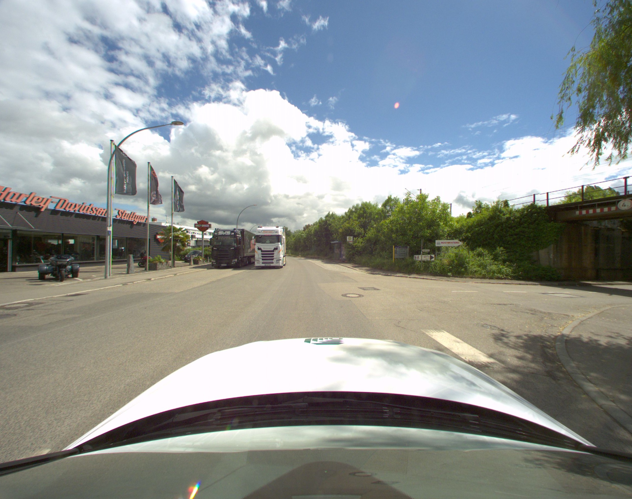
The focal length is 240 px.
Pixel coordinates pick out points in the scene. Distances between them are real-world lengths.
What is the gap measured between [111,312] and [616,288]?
2596 cm

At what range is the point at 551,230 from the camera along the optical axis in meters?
17.6

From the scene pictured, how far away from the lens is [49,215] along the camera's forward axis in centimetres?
1695

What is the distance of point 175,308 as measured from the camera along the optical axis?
650 centimetres

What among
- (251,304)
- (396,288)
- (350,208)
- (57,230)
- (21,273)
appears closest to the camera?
(251,304)

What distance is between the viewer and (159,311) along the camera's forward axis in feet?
19.8

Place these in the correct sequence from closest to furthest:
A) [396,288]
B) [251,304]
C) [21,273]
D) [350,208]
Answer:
1. [251,304]
2. [396,288]
3. [21,273]
4. [350,208]

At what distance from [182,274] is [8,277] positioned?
8.06m

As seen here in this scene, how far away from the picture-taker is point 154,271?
17802 millimetres

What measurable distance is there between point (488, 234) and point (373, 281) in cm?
1377

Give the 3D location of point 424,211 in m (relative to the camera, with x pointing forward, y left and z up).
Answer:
(20.92, -9.19, 3.17)

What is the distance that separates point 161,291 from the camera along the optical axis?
9419 mm

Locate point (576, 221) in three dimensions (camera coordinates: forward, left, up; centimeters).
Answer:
(1865, -2018, 211)

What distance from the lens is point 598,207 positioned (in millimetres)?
16249

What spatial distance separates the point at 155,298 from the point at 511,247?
23.9 m

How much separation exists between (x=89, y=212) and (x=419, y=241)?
27.8m

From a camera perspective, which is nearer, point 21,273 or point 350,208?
point 21,273

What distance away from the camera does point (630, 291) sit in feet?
44.9

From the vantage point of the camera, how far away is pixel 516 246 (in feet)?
62.4

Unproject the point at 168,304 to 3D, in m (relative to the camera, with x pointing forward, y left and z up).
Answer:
(6.95, 4.46, -1.63)

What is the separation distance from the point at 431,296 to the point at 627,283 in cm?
2071

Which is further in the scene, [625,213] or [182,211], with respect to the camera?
[182,211]

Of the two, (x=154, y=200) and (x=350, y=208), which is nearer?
(x=154, y=200)
